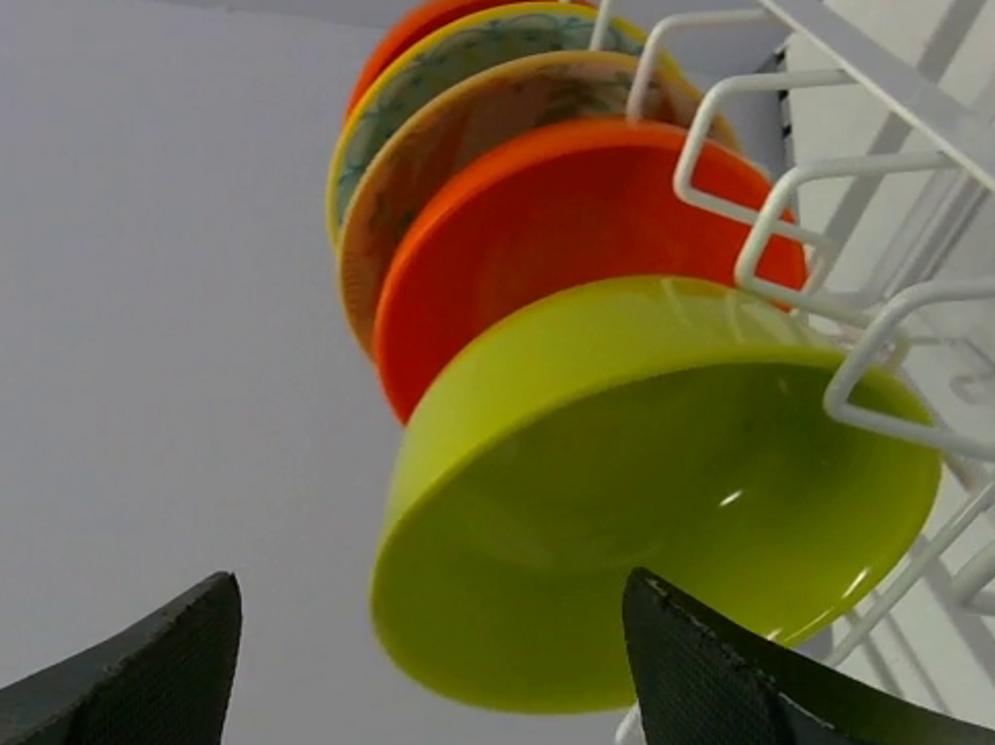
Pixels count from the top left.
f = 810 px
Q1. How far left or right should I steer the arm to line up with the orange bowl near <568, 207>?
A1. Roughly 3.1 cm to the right.

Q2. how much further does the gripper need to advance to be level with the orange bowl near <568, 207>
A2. 8.9 cm.

